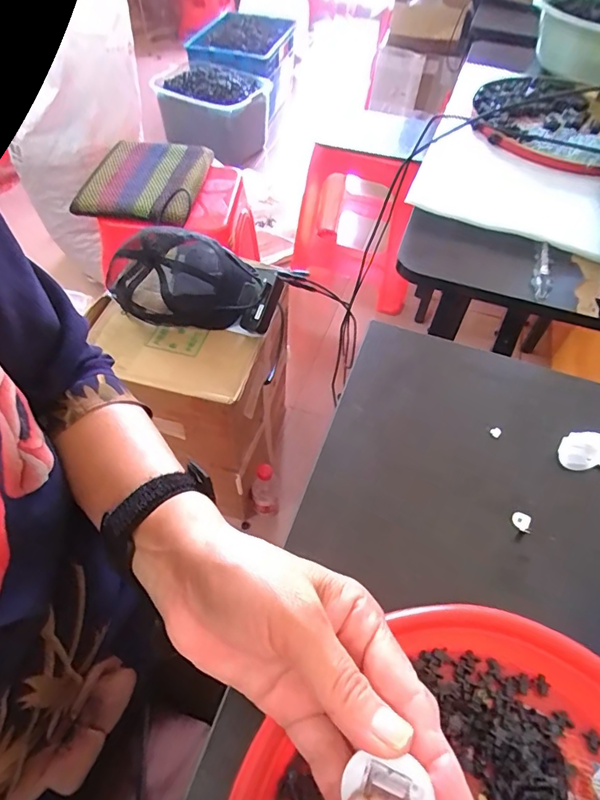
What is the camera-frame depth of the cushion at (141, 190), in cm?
99.1
